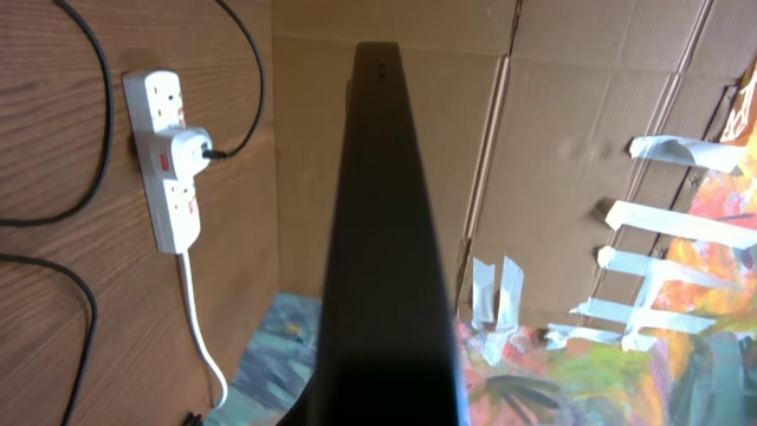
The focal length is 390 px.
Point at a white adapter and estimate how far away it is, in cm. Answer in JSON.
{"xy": [172, 143], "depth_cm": 38.0}
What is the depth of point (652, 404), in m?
1.026
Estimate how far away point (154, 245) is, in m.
0.448
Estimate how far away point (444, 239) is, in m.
0.869
